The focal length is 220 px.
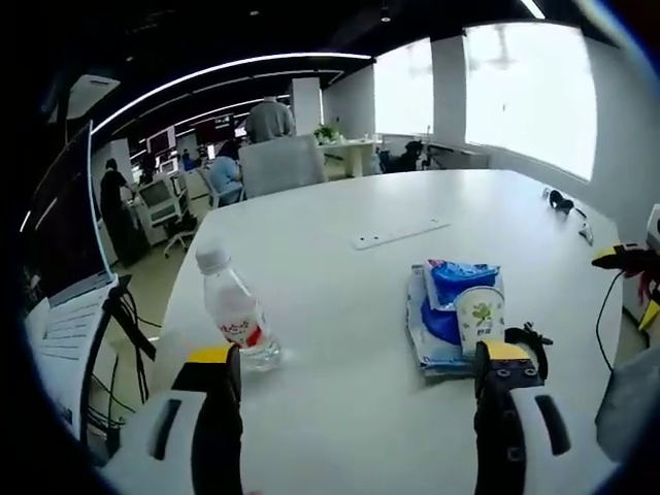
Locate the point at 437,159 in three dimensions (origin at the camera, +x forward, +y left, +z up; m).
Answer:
(2.533, -1.148, 1.253)

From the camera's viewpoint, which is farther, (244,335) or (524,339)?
(524,339)

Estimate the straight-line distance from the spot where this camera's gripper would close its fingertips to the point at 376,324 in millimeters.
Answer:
192

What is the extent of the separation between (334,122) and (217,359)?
6.442 m

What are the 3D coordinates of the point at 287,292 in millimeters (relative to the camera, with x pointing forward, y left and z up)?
(371, 112, -67)

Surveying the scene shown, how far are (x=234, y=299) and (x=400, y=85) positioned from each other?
4143 millimetres

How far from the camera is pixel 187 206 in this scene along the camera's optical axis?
6.769ft

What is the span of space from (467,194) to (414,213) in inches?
14.40

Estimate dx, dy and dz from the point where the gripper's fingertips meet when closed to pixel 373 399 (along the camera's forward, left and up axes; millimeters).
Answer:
(85, -29, -115)

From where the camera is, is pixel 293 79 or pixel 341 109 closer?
pixel 293 79

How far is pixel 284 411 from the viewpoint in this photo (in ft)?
0.638

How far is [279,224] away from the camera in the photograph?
61.6cm

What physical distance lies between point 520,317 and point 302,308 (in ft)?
1.211

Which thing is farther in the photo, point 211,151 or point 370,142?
point 370,142

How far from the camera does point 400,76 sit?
279.6 cm

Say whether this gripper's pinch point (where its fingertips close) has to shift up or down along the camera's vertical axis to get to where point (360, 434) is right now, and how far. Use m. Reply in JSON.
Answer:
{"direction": "down", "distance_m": 0.140}

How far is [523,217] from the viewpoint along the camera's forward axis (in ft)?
2.015

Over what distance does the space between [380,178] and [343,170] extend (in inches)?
146.73

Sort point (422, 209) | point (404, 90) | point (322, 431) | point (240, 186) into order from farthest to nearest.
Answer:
1. point (404, 90)
2. point (240, 186)
3. point (422, 209)
4. point (322, 431)

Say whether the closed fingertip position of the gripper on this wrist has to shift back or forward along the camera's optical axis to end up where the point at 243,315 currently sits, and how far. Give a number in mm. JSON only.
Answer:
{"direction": "forward", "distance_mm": 59}

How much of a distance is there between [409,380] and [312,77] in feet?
19.795

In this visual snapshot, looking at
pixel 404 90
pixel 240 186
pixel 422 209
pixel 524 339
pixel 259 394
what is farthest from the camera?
pixel 404 90

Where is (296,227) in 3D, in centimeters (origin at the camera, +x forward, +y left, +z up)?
(58.9, 15.0, 7.4)

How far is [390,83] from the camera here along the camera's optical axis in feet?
10.058

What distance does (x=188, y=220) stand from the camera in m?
2.196

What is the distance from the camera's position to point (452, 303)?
0.299 m

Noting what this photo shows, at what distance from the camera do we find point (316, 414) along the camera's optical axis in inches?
7.67
